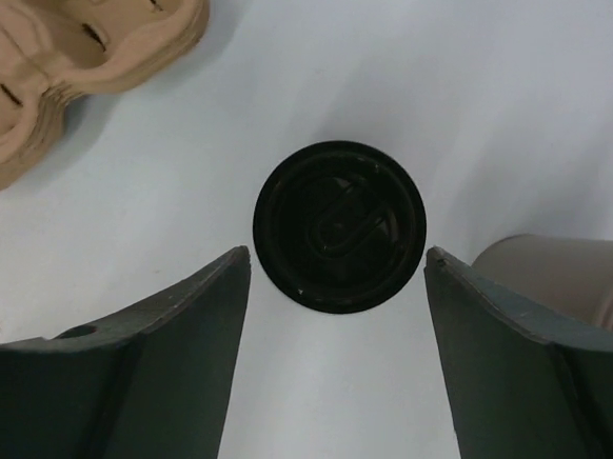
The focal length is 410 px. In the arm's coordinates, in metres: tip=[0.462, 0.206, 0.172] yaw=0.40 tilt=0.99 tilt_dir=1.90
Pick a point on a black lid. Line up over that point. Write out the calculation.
Black lid: at (340, 217)
Spot straight below the gripper: (323, 253)
Gap right in the image ≈ 0.009 m
Gap up in the image ≈ 0.020 m
Image right, in the arm's axes = (cos(yaw), sin(yaw)) = (cos(0.40), sin(0.40)) = (0.921, 0.389)
Image up, in the arm's axes = (-sin(yaw), cos(yaw)) = (-0.389, 0.921)
Move = gap right · image right + gap up · image up = 0.009 · (0.921, 0.389) + 0.020 · (-0.389, 0.921) = (0.001, 0.022) m
Target = tip + move = (0.462, 0.206) + (0.001, 0.022) = (0.463, 0.228) m
Distance to move = √(0.001² + 0.022²) = 0.022 m
Lined up already (within 0.02 m)? 0.022 ≥ 0.02, so no
